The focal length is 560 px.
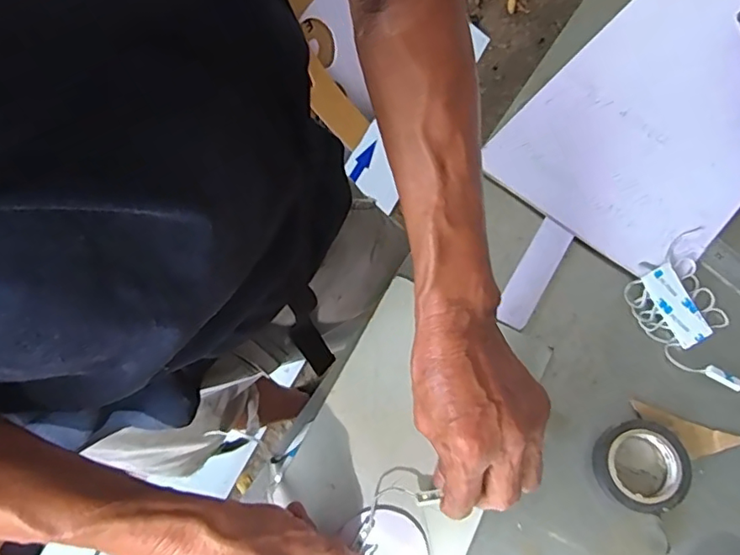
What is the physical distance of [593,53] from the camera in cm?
51.6

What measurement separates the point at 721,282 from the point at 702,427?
120 millimetres

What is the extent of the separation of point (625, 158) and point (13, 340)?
1.516ft

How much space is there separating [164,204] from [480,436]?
20.7 cm

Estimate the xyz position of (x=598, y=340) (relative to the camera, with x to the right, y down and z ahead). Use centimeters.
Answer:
(17.8, 4.9, 42.5)

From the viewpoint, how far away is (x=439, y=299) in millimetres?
347

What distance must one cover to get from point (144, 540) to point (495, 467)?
196 millimetres

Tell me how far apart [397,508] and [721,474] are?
0.761 feet

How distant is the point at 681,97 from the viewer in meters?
0.490

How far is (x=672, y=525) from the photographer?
1.221ft

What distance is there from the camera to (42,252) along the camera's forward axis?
0.255m

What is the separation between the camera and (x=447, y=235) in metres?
0.344

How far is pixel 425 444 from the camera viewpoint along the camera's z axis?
40.8 cm

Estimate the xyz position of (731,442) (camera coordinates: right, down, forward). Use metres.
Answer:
(0.260, 0.119, 0.387)

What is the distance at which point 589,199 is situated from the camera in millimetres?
469

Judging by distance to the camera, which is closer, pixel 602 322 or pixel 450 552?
pixel 450 552

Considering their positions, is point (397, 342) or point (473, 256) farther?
point (397, 342)

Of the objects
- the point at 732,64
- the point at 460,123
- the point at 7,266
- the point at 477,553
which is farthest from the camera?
the point at 732,64

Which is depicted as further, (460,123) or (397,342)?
(397,342)

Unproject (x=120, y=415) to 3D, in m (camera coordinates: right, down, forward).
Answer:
(-0.182, 0.101, 0.420)

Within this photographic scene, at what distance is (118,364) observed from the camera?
327 millimetres

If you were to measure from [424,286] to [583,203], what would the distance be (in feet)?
0.658

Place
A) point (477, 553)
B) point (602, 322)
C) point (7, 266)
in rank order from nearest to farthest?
point (7, 266) < point (477, 553) < point (602, 322)
